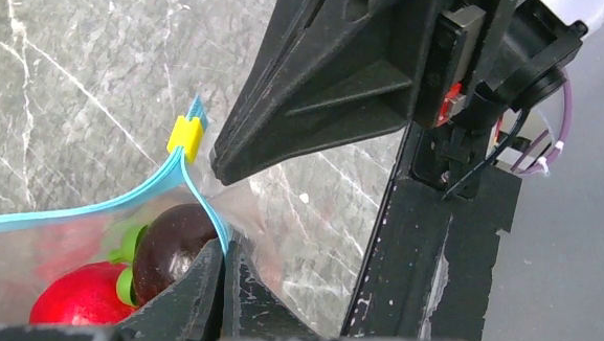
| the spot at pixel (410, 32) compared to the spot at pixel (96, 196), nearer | The spot at pixel (410, 32). |
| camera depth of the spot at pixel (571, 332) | 44.1 centimetres. |
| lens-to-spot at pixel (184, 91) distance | 47.1 centimetres. |
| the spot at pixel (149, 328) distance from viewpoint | 7.4 centimetres. |
